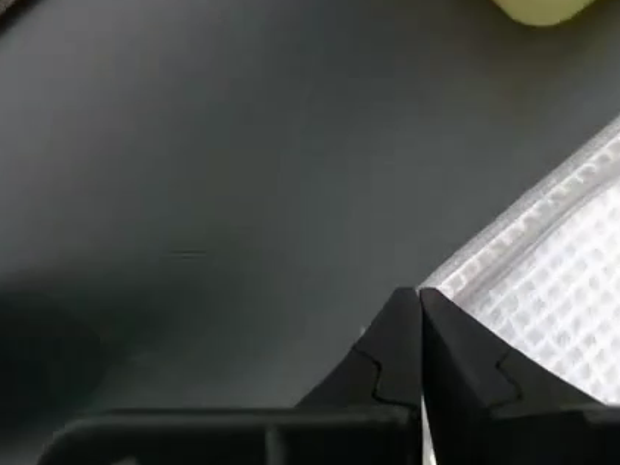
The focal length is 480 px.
When you look at this photo, can you tell me which of the two, point (572,327) or point (131,295), is positioned farther away from the camera that took it? -> Point (131,295)
Quick one: depth of point (466,152) (mm)? -> 179 millimetres
Compute the norm of the vector from point (84,230) to point (46,118). [mm] -> 60 millimetres
Which is closer to the camera if you compare point (46,118) and point (190,348)? -> Point (190,348)
What depth would a depth sensor at the camera report for point (84,230) (mm)? -> 231 millimetres
Range to point (583,116) (mm)? -> 166 millimetres
